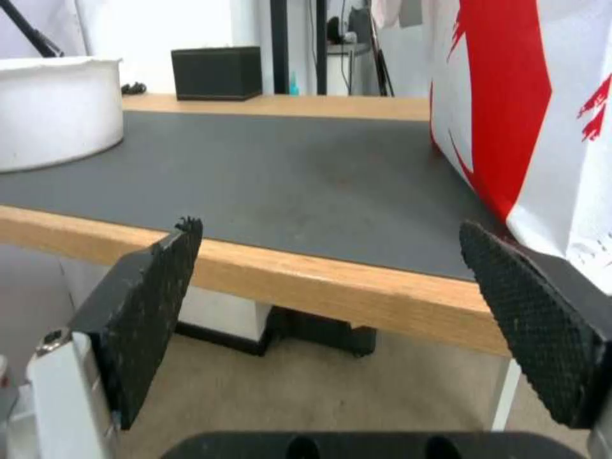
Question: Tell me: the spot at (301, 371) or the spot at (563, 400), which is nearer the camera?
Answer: I'd say the spot at (563, 400).

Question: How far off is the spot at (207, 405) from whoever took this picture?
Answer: Its depth is about 1.10 meters.

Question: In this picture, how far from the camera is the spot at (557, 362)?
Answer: 0.08 meters from the camera.

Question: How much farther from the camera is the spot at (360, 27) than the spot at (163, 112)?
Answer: The spot at (360, 27) is farther by 1.66 meters.

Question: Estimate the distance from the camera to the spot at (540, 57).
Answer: 0.20 meters.

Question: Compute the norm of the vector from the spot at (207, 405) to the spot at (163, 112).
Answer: Close to 0.77 meters.

